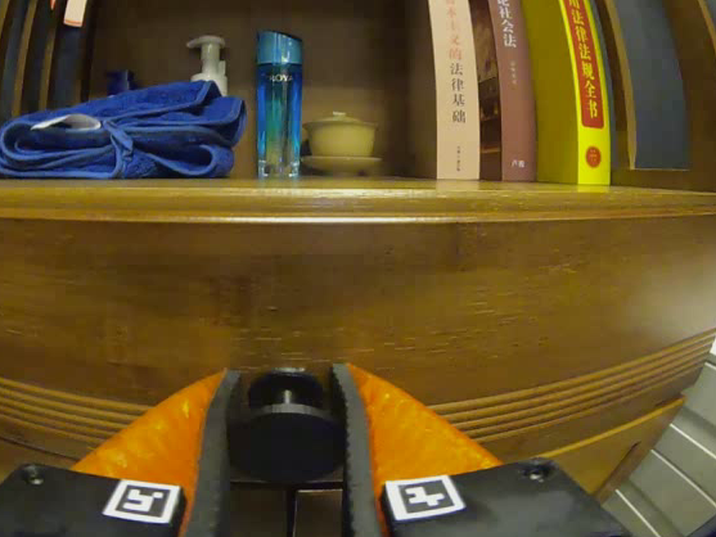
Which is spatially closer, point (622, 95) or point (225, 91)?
point (622, 95)

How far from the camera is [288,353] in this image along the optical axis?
0.162m

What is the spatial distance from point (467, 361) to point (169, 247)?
137mm

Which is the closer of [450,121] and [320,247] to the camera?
[320,247]

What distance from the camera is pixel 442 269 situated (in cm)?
16.7

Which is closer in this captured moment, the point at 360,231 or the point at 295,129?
the point at 360,231

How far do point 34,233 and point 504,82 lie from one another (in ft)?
1.303

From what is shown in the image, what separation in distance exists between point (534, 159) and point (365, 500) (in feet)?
1.251

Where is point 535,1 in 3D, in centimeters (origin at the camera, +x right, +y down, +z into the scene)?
(19.2, -28.1, 30.4)

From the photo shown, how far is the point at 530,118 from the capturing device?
1.182ft

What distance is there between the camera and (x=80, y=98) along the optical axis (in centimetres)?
41.5

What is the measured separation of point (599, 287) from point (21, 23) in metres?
0.541

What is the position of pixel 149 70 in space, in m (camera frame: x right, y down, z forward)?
(-0.267, -0.295, 0.442)

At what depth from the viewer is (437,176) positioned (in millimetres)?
367

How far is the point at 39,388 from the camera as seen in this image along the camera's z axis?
0.144m

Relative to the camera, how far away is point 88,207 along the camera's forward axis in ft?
0.452

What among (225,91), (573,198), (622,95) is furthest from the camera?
(225,91)

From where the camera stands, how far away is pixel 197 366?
0.157m

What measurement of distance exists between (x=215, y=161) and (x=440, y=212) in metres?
0.181

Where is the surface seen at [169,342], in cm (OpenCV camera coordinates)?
(-7.3, 3.6, 15.4)

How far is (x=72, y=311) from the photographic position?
143 millimetres

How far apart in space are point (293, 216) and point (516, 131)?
0.304m

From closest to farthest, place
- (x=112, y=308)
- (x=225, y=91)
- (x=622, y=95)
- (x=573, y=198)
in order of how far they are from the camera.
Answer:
(x=112, y=308), (x=573, y=198), (x=622, y=95), (x=225, y=91)
